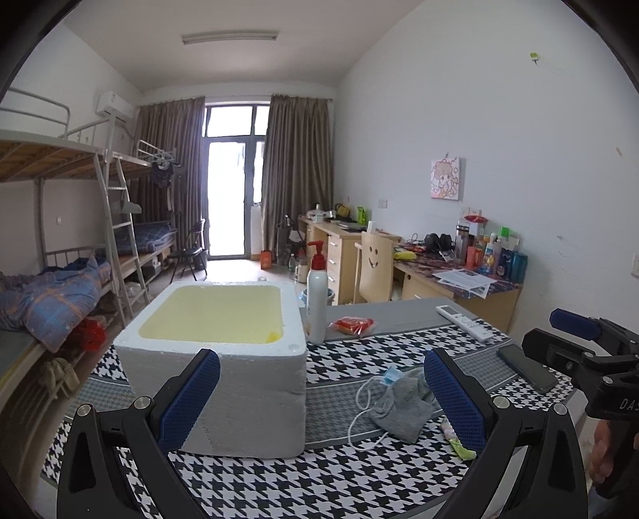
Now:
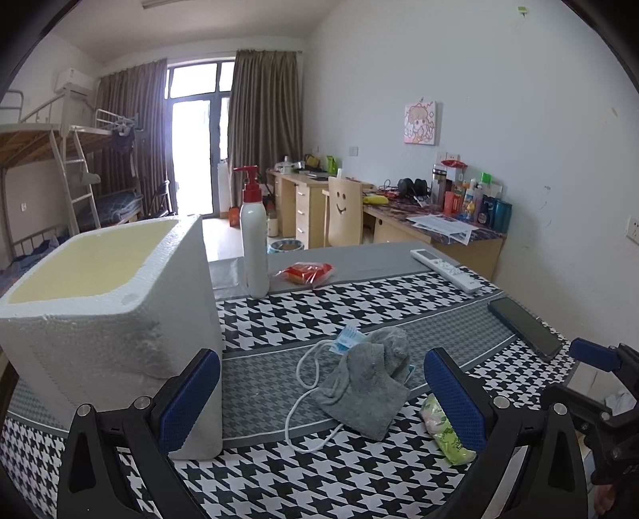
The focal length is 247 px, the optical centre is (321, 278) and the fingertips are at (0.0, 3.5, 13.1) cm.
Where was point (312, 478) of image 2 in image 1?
[368, 467]
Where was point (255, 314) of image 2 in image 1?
[316, 357]
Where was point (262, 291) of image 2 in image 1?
[320, 339]
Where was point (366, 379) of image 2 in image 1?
[406, 401]
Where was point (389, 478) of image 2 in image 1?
[419, 468]
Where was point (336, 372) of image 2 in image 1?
[385, 396]
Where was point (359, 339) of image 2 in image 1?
[400, 375]
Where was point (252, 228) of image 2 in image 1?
[319, 290]
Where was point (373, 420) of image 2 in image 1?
[410, 428]
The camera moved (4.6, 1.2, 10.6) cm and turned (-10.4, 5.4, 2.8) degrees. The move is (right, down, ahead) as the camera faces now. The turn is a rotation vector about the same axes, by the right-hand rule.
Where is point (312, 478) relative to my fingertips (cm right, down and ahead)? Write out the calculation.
In image 1: (368, 467)
Lens distortion: too large to triangulate
Estimated depth ≈ 14.4 cm
Right of the camera ≈ -0.7 cm
Down from the camera ≈ 15.5 cm
Offset = (right, down, depth) − fingertips = (-0.7, 15.5, 14.4) − (0.0, 3.5, 13.1) = (-0.7, 12.0, 1.3) cm
Between the fingers? no
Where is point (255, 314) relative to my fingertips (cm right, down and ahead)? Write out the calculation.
In image 1: (316, 357)
Lens distortion: small
With the camera's turn undone = (316, 357) rotated by (10.4, -5.4, -2.8) degrees = (296, 311)
Disparity in x = 296 − 255 = 41 px
Pixels from centre = 296 − 321 = -25 px
Depth = (focal length × move right − pixels from centre × move ahead) / disparity = (247 × 4.6 − (-25) × 10.6) / 41 = (1136.2 − (-265)) / 41 = 1401.2 / 41 = 34.2 cm
Right of the camera ≈ -9.3 cm
Down from the camera ≈ 5.2 cm
Offset = (right, down, depth) − fingertips = (-9.3, 5.2, 34.2) − (0.0, 3.5, 13.1) = (-9.3, 1.7, 21.1) cm
Between the fingers? no
